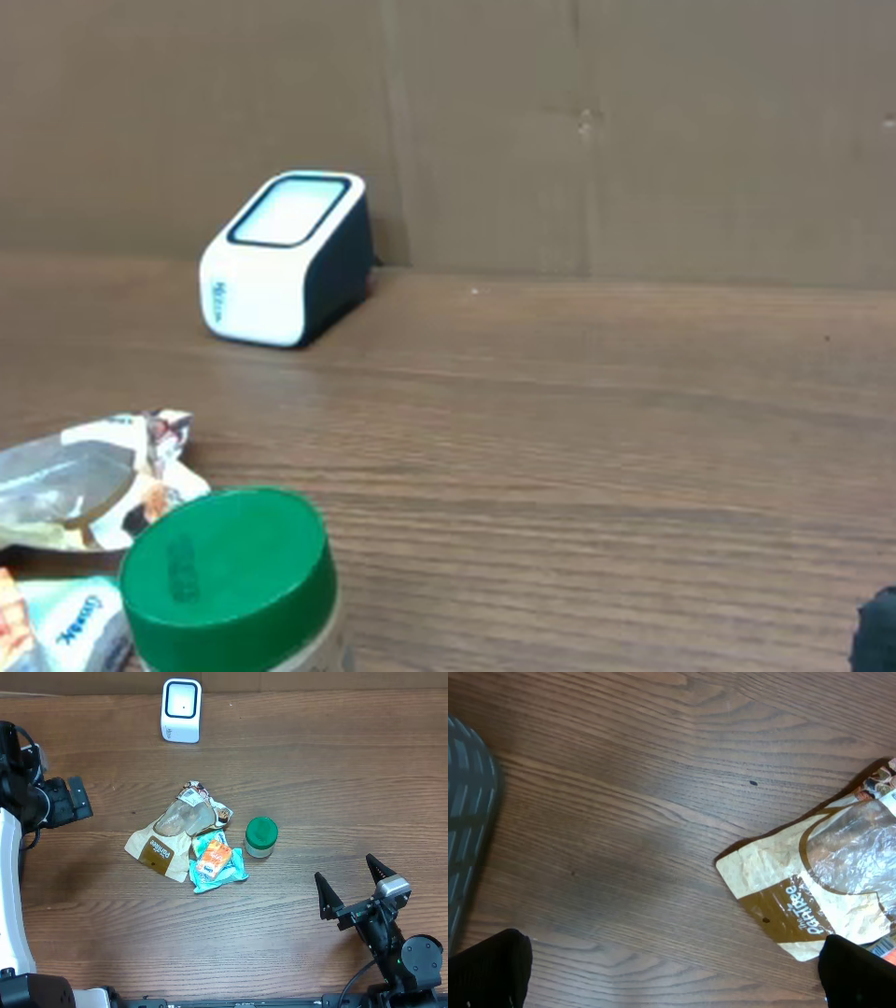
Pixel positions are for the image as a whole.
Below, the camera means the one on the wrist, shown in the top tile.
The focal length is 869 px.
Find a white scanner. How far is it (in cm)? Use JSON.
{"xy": [286, 256], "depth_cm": 58.0}
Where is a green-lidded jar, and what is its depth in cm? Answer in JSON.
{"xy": [232, 638], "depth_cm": 24.9}
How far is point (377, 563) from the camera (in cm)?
38.7
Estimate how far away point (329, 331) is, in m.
0.614
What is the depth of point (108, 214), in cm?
83.3
